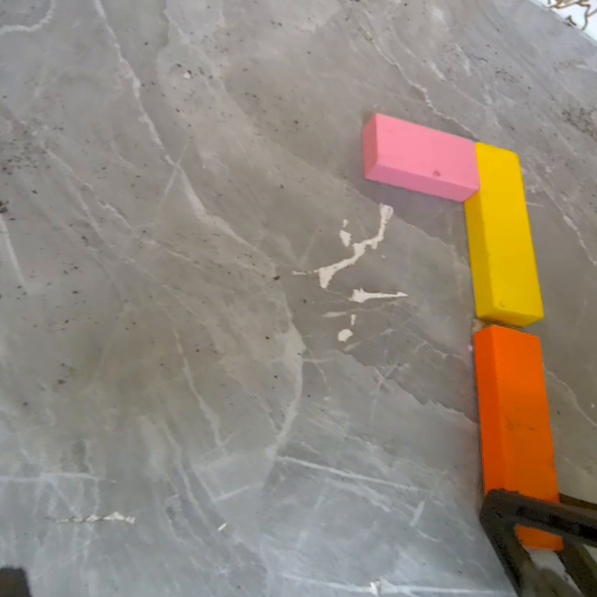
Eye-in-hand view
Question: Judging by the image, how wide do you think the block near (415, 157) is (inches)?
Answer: Close to 1.2 in.

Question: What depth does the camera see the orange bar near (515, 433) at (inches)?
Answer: Roughly 8.8 in from the viewpoint.

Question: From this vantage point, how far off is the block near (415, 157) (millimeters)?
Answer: Approximately 254 mm.

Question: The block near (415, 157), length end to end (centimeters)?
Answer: Somewhere around 6.4 cm.

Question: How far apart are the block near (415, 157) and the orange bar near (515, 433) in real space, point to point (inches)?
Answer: The distance is about 5.2 in.

